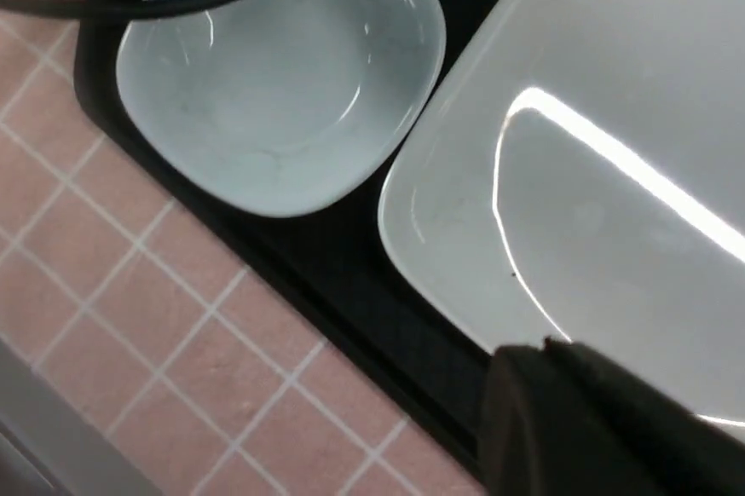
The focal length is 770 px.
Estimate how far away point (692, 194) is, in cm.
31.5
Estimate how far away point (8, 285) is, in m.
0.382
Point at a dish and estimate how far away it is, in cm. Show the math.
Pixel: (275, 85)
Edges: (154, 147), (443, 20)
Size in the image = sqrt((443 - 154)**2 + (147 - 20)**2) = 316 px
Actual size ~ 13.4 cm
Depth = focal length * actual size / size in the image = 770 * 13.4 / 316 = 32.7 cm
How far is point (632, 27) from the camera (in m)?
0.323
